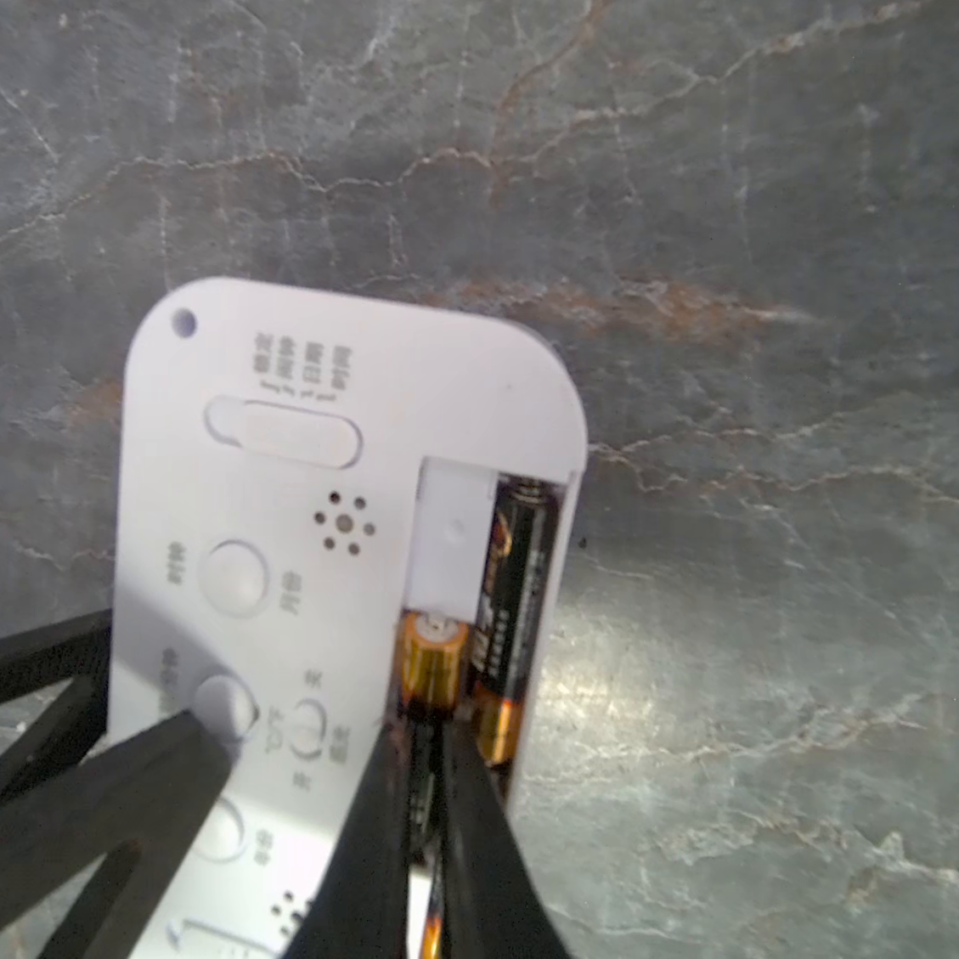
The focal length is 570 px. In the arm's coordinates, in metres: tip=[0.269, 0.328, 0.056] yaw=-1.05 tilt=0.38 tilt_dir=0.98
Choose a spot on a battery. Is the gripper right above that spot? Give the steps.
Battery: pixel (430, 638)
Where the gripper would land: (456, 632)
Offset right in the image: about 0.001 m
Offset up in the image: about 0.021 m
Image right, in the arm's axes = (cos(yaw), sin(yaw)) = (cos(-1.05), sin(-1.05)) = (0.498, -0.867)
Image up, in the arm's axes = (-sin(yaw), cos(yaw)) = (0.867, 0.498)
Move = offset right * image right + offset up * image up = 0.001 * (0.498, -0.867) + 0.021 * (0.867, 0.498) = (0.019, 0.010) m
Target = tip + move = (0.269, 0.328) + (0.019, 0.010) = (0.288, 0.338) m
Length of the move = sqrt(0.019^2 + 0.010^2) = 0.021 m
Lined up (within 0.02 m)? 0.021 >= 0.02, so no
